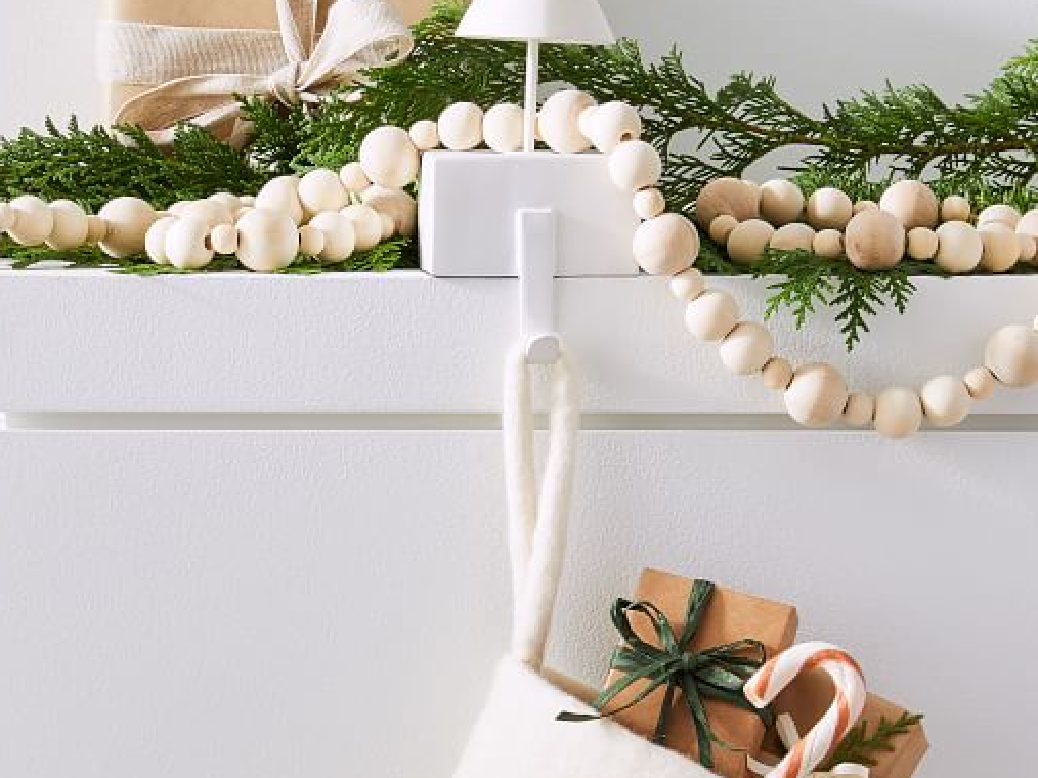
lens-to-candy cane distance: 105.7 cm
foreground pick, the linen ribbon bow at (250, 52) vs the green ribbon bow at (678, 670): the green ribbon bow
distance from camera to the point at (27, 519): 112.4 cm
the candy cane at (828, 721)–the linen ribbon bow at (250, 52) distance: 45.0 cm
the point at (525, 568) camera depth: 110.9 cm
